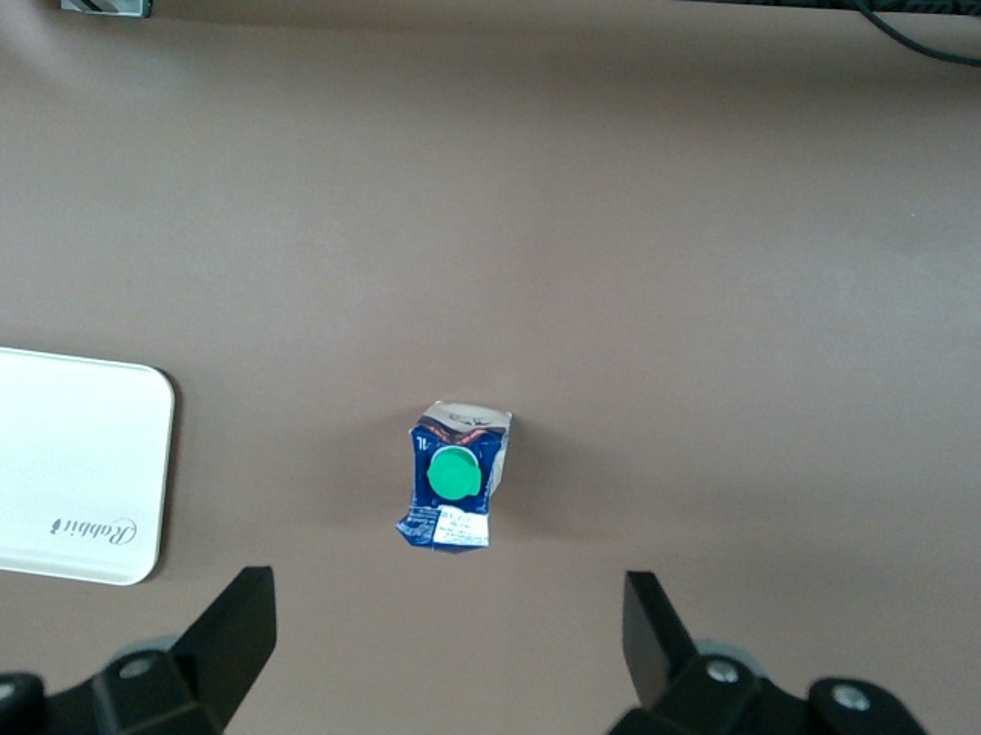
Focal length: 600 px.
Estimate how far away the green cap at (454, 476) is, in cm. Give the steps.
Actual size ≈ 3.4 cm
Edge pixels: (447, 448), (460, 498)
Size in pixels = √((460 − 447)² + (498 − 448)²) = 52 px
Depth = focal length × actual size ÷ size in pixels = 600 × 3.4 ÷ 52 = 39.2 cm
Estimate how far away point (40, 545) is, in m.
0.59
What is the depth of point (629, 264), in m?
0.56
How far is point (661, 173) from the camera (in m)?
0.56
